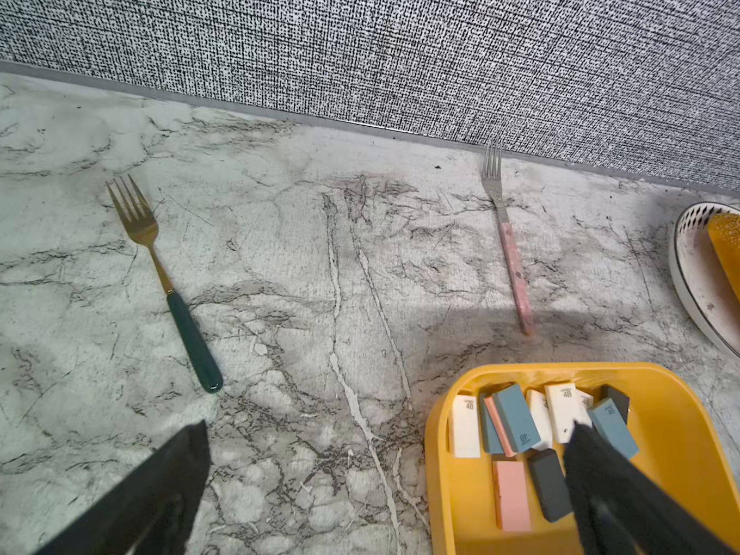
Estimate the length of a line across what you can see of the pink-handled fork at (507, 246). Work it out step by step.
Physical size ≈ 21.3 cm
Edges: (487, 144), (524, 334)
Apparent size = √((524 - 487)² + (334 - 144)²) = 194 px
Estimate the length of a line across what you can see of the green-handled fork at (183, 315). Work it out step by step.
Physical size ≈ 19.9 cm
Edges: (119, 179), (218, 389)
Apparent size = √((218 - 119)² + (389 - 179)²) = 232 px
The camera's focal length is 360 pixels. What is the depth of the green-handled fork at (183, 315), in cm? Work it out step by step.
Depth = focal length × physical size / apparent size = 360 × 19.9 / 232 = 30.9 cm
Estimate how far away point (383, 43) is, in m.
0.372
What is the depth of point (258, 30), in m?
0.359
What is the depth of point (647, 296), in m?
0.415
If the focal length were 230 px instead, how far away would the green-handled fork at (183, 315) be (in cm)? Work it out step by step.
Depth = focal length × physical size / apparent size = 230 × 19.9 / 232 = 19.7 cm
